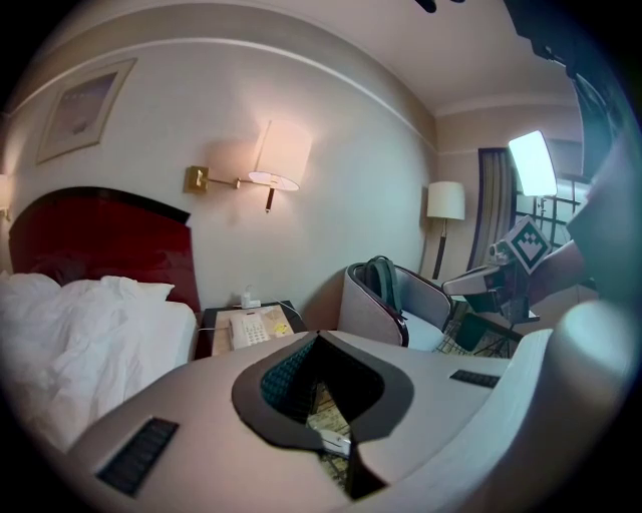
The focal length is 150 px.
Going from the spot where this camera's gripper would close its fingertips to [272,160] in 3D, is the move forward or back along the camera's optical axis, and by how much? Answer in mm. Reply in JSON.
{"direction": "forward", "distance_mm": 432}

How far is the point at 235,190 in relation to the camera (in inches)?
27.09

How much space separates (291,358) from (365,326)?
0.846 meters

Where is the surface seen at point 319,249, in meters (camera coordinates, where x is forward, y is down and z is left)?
(1.004, -0.019, -0.011)

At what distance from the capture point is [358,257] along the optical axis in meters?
1.196

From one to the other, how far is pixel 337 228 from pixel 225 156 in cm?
79.5

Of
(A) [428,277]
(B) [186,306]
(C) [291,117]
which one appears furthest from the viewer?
(A) [428,277]

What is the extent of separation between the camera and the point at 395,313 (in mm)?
647

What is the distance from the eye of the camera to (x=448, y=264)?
160.8 centimetres

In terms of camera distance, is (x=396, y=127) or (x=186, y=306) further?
(x=396, y=127)

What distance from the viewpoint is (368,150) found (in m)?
1.021

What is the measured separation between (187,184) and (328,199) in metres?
0.800

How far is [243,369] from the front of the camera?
5.6 centimetres

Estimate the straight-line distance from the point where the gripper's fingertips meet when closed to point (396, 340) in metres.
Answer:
0.685

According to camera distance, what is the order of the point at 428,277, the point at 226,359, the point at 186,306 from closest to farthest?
the point at 226,359, the point at 186,306, the point at 428,277

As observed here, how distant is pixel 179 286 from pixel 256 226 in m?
0.527

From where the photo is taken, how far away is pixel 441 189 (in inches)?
49.18

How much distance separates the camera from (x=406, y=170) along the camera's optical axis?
4.255ft

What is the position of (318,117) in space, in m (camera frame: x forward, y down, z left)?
(0.784, -0.866, -0.005)

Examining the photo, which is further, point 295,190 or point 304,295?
point 304,295

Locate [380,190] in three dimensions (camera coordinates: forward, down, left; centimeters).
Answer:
(116.3, -51.7, -52.3)

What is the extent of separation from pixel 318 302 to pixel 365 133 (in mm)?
1352

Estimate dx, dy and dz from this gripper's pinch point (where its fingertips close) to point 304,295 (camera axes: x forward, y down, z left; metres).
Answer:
(0.918, 0.240, 0.100)

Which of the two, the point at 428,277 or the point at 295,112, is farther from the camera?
the point at 428,277

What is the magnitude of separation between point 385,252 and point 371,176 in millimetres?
696

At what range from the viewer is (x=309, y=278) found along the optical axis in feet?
3.333

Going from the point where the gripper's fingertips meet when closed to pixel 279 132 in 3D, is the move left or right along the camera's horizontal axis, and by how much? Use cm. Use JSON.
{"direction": "left", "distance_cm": 16.7}
